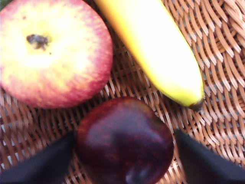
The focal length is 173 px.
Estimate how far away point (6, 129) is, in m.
0.127
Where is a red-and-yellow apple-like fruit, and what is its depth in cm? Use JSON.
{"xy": [54, 51], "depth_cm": 8.6}
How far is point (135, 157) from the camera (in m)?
0.090
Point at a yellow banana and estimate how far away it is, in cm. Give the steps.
Location: (153, 46)
Edges: (135, 59), (179, 29)
Apparent size = sqrt((179 - 135)^2 + (59 - 29)^2) = 53 px
Actual size: about 3.5 cm
Distance from the camera = focal length * actual size / apparent size = 173 * 3.5 / 53 = 11.4 cm
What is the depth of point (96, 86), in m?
0.102
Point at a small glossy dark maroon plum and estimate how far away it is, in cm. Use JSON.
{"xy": [124, 139], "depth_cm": 9.2}
